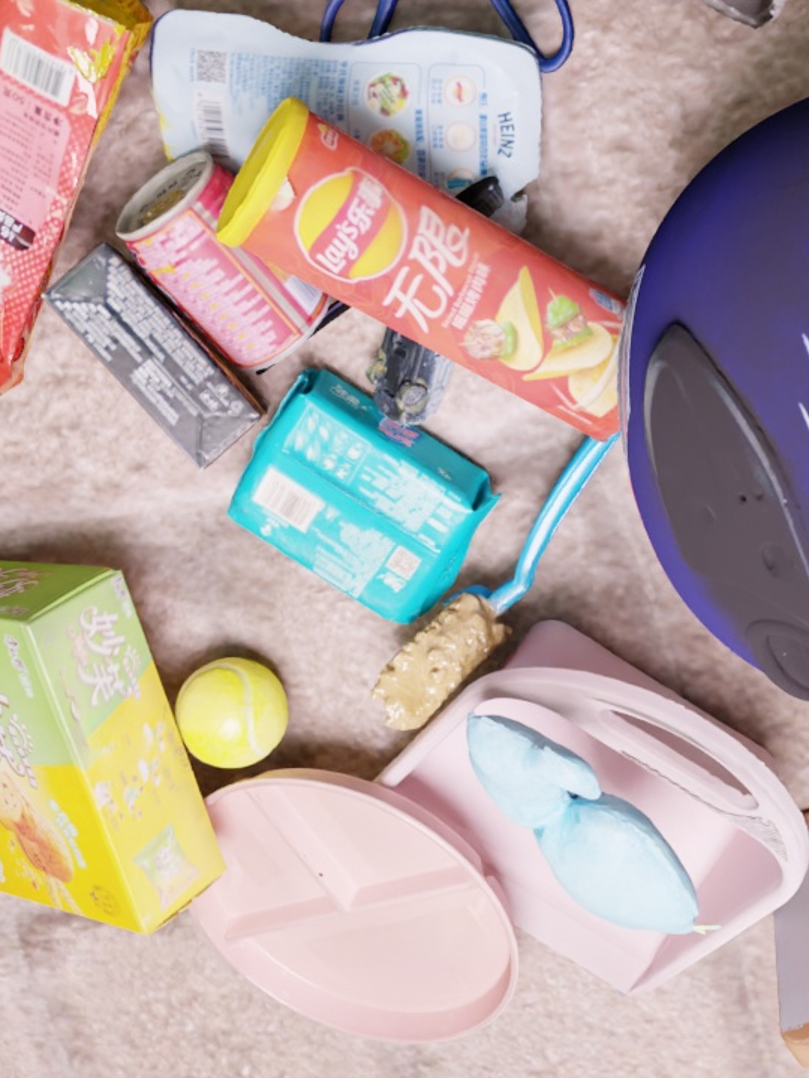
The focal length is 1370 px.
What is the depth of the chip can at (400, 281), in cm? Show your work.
Opposite edges: (242, 165), (617, 362)
Actual size across the line of sight: about 20.0 cm
Apparent size = sqrt((617 - 242)^2 + (362 - 165)^2) = 424 px
Depth = focal length * actual size / apparent size = 1370 * 20.0 / 424 = 64.6 cm
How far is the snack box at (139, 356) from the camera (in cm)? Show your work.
Opposite edges: (74, 266), (237, 441)
Actual size across the line of sight: about 12.5 cm
Apparent size = sqrt((237 - 74)^2 + (441 - 266)^2) = 239 px
Depth = focal length * actual size / apparent size = 1370 * 12.5 / 239 = 71.7 cm
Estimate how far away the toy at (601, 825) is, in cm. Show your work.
Opposite edges: (490, 715), (673, 934)
Actual size across the line of sight: about 14.3 cm
Apparent size = sqrt((673 - 490)^2 + (934 - 715)^2) = 285 px
Depth = focal length * actual size / apparent size = 1370 * 14.3 / 285 = 68.7 cm
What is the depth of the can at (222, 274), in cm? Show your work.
Opposite edges: (152, 177), (290, 352)
Actual size across the line of sight: about 11.2 cm
Apparent size = sqrt((290 - 152)^2 + (352 - 177)^2) = 223 px
Depth = focal length * actual size / apparent size = 1370 * 11.2 / 223 = 68.8 cm
